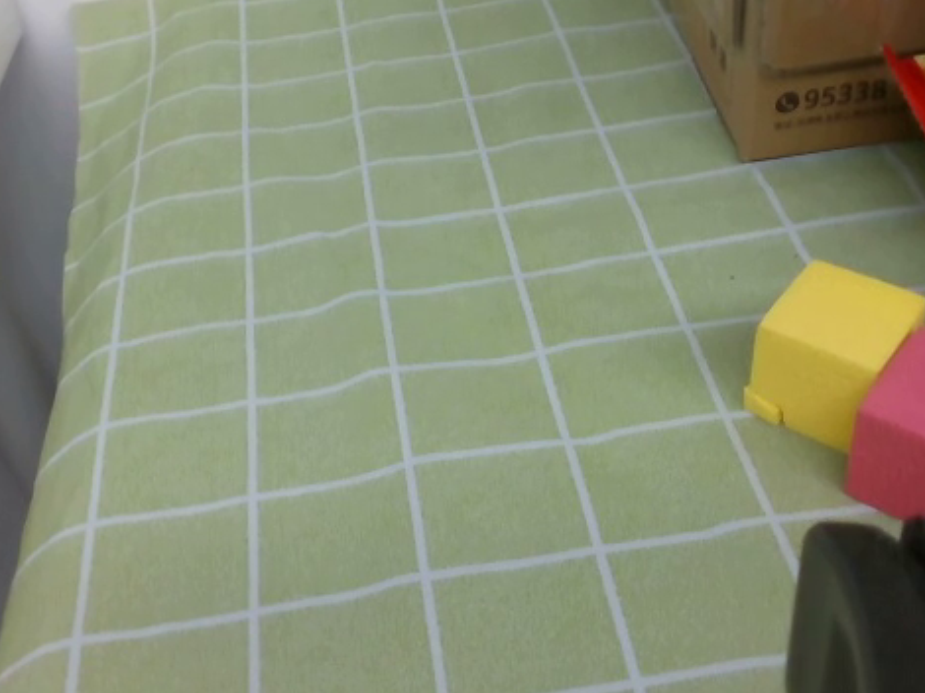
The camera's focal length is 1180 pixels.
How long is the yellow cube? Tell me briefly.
Best guess, 51 millimetres.
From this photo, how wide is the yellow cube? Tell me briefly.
Close to 35 millimetres.
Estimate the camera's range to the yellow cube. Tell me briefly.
Approximately 334 millimetres.
